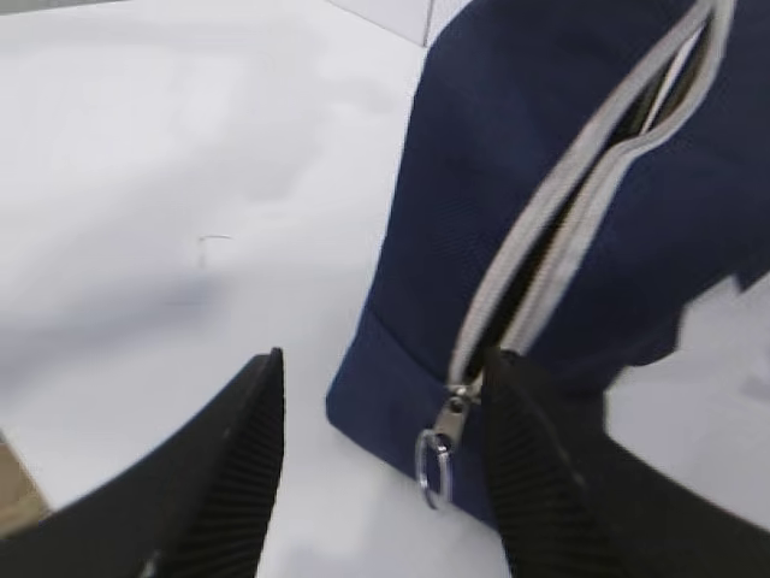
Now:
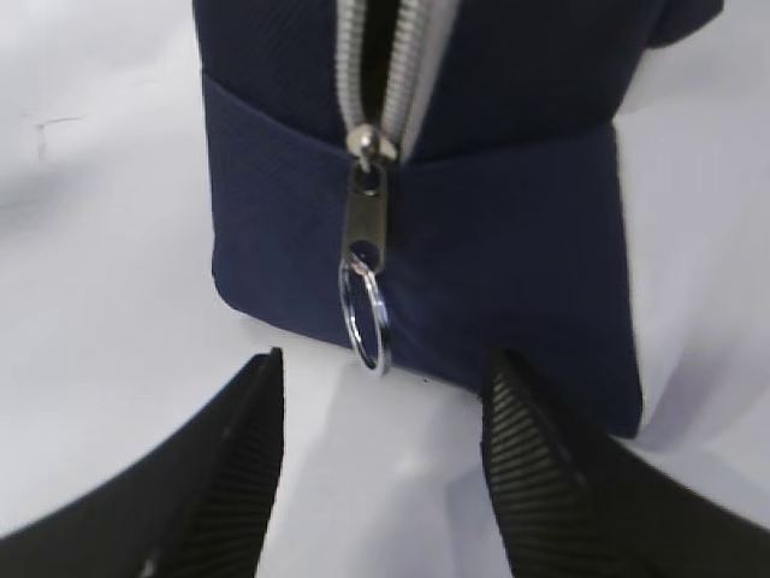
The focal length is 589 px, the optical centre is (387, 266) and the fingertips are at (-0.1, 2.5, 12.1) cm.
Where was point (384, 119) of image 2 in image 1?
[473, 384]
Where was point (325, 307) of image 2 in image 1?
[401, 450]
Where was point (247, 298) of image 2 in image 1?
[346, 424]
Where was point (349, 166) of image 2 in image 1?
[447, 397]
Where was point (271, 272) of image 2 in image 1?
[370, 415]
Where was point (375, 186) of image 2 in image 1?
[460, 411]
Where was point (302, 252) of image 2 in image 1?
[397, 415]
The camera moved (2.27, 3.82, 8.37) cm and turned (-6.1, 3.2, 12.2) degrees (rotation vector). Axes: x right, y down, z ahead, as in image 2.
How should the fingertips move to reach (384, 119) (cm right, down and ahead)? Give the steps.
In image 1: (473, 384)
Lens distortion: small
With the camera's turn undone = (473, 384) rotated by (6.1, -3.2, -12.2) degrees = (455, 303)
Shift in y = 303 - 119 = 184 px
Pixels from centre = 303 - 266 = 37 px
Depth = (focal length * move down - pixels from centre * move ahead) / shift = (589 * 3.82 - 37 * 8.37) / 184 = (2249.98 - 309.69) / 184 = 1940.29 / 184 = 10.5 cm
Right of the camera = (x - centre x) * depth / focal length = (384 - 387) * 10.5 / 589 = -0.1 cm
Down from the camera = (y - centre y) * depth / focal length = (119 - 266) * 10.5 / 589 = -2.6 cm
Offset = (right, down, depth) - fingertips = (-0.1, -2.6, 10.5) - (-0.1, 2.5, 12.1) = (0.0, -5.1, -1.6) cm
Between the fingers? no
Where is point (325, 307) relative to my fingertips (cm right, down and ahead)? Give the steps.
In image 1: (401, 450)
Lens distortion: small
With the camera's turn undone = (401, 450) rotated by (6.1, -3.2, -12.2) degrees = (399, 380)
Shift in x = 399 - 325 = 74 px
Pixels from centre = 399 - 387 = 12 px
Depth = (focal length * move right - pixels from centre * move ahead) / shift = (589 * 2.27 - 12 * 8.37) / 74 = (1337.03 - 100.44) / 74 = 1236.59 / 74 = 16.7 cm
Right of the camera = (x - centre x) * depth / focal length = (325 - 387) * 16.7 / 589 = -1.8 cm
Down from the camera = (y - centre y) * depth / focal length = (307 - 266) * 16.7 / 589 = 1.2 cm
Offset = (right, down, depth) - fingertips = (-1.8, 1.2, 16.7) - (-0.1, 2.5, 12.1) = (-1.7, -1.3, 4.6) cm
Between the fingers? no
